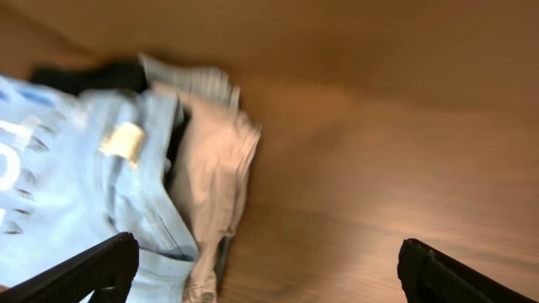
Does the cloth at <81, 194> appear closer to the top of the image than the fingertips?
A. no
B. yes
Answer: B.
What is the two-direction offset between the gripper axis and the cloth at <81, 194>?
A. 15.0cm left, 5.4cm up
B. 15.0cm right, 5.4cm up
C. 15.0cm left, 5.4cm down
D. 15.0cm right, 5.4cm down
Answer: C.
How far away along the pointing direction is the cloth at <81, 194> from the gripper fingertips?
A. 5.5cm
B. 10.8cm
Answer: B.
